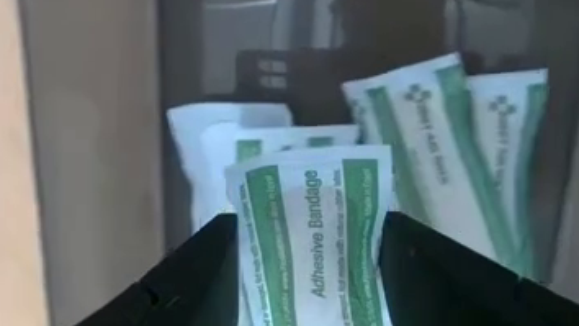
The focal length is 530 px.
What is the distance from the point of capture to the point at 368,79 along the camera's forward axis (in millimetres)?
133

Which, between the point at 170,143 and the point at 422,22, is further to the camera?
the point at 170,143

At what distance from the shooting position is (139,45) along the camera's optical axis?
6.07 inches

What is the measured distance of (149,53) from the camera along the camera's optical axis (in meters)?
0.155

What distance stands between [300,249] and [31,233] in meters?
0.121

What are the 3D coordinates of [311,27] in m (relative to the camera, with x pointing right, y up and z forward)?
(0.006, 0.037, 0.145)

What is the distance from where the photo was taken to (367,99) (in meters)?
0.134

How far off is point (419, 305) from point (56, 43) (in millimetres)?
132

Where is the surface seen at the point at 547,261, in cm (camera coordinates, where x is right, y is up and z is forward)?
(7.2, -2.7, 15.4)

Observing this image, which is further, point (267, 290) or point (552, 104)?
point (552, 104)

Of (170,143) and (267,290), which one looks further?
(170,143)

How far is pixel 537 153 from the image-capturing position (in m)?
0.146

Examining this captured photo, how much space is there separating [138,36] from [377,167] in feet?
0.293

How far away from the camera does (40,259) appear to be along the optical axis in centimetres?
18.4

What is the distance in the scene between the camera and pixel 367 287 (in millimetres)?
106

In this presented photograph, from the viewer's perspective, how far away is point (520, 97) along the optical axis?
0.129 meters

